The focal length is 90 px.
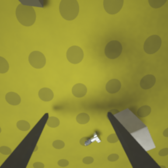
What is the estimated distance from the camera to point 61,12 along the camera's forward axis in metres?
0.114

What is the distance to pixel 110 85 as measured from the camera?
0.153m

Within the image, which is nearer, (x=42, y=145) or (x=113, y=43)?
(x=113, y=43)

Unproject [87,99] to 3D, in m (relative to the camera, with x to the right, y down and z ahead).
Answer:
(0.005, 0.027, 0.157)

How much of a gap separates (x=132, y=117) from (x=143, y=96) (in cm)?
4.7

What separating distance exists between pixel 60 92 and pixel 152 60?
0.527 feet

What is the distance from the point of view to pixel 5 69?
0.126 meters

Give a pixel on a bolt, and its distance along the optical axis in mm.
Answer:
[93, 138], 170 mm

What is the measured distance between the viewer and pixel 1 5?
103mm

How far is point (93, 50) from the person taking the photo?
0.438ft

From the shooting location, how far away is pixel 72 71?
139 mm

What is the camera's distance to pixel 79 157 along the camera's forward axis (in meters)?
0.200

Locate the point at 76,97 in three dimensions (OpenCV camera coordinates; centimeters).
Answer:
(-1.4, 2.4, 15.4)

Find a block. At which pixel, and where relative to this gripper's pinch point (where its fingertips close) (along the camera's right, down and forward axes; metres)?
[136, 128], offset (0.085, 0.014, -0.010)

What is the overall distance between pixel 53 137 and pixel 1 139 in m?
0.108

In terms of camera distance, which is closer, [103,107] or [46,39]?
[46,39]

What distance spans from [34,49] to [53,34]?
37mm

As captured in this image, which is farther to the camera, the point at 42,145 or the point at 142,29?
the point at 42,145

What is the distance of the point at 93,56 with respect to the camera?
13.6 cm
